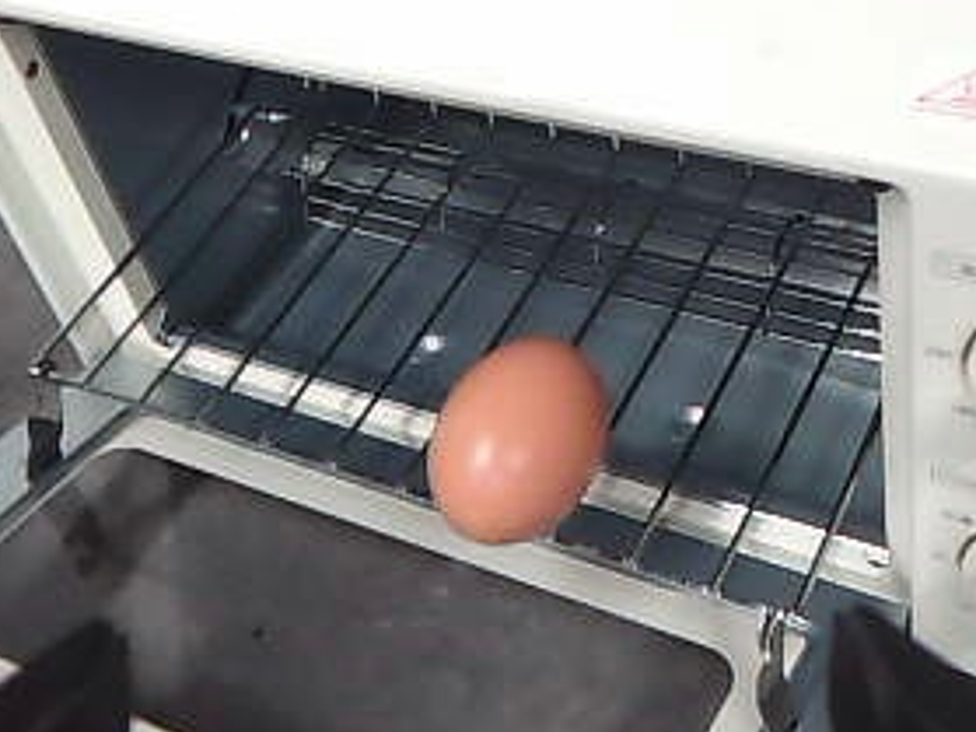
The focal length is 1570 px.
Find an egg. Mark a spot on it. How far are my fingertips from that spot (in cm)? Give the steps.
Where the fingertips would meet: pixel (487, 664), depth ~ 12.3 cm
Egg: pixel (522, 432), depth ~ 40.2 cm
Ahead = object depth - fingertip depth = 40.2 - 12.3 = 27.9 cm
Right of the fingertips ~ 1.1 cm
Down from the fingertips ~ 0.8 cm
Distance = sqrt(ahead**2 + right**2 + down**2) = sqrt(27.9**2 + 1.1**2 + 0.8**2) = 27.9 cm
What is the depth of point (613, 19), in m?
0.363
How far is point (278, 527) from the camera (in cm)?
54.1
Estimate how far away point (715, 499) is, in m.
0.435
